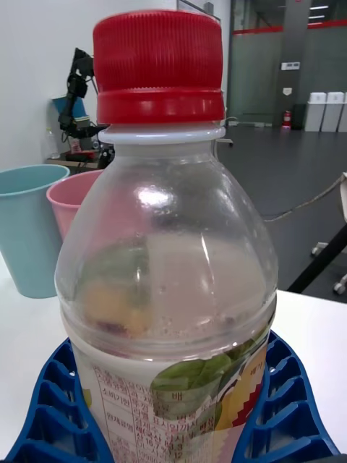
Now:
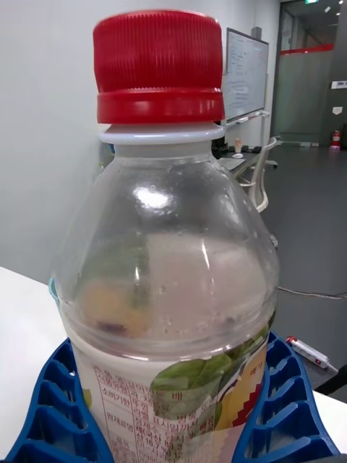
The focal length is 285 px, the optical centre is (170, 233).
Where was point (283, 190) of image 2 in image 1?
[238, 165]
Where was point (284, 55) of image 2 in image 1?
[237, 35]
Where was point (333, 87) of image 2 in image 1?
[283, 68]
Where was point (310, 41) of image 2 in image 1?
[262, 23]
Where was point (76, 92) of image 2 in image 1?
[16, 48]
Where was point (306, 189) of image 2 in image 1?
[260, 164]
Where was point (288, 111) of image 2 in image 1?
[243, 91]
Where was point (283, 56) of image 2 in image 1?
[235, 35]
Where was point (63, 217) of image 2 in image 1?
hidden
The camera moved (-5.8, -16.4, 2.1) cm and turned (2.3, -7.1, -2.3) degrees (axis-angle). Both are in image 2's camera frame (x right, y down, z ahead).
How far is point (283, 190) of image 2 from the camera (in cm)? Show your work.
Match in image 1: (238, 165)
Lens distortion: small
Corrected for the turn = (238, 165) rotated by (-2.3, 7.1, 2.3) degrees = (278, 178)
Shift in y = 178 - 190 = -12 px
Pixels from centre = 178 - 233 = -55 px
Depth = (focal length * move down - pixels from centre * move ahead) / shift = (285 * (-16.4) - (-55) * 2.1) / (-12) = (-4674 - (-115.5)) / (-12) = -4558.5 / (-12) = 379.9 cm
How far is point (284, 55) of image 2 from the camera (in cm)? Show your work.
Match in image 1: (237, 35)
Lens distortion: too large to triangulate
Depth by eye ~ 570.2 cm
